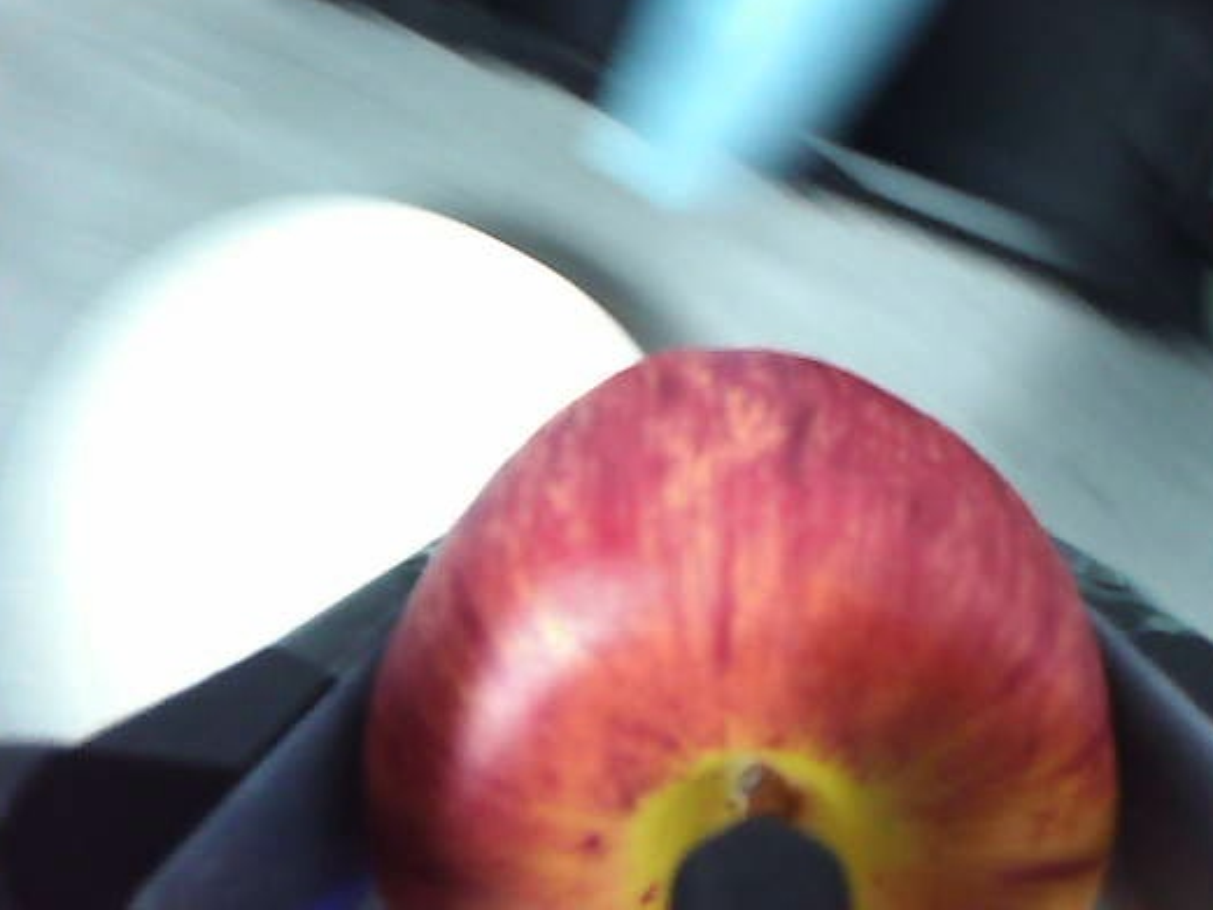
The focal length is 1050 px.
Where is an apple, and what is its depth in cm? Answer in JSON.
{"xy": [741, 594], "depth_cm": 7.8}
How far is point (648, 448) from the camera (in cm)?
8.5
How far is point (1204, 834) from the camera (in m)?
0.085
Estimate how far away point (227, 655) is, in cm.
31.8
